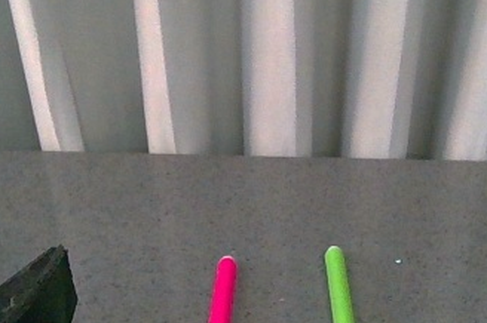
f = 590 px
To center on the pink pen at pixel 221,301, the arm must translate left.
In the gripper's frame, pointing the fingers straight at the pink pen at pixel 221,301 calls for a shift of 1.4 in left and 10.3 in down.
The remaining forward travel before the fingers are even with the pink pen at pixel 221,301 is 9.7 in.
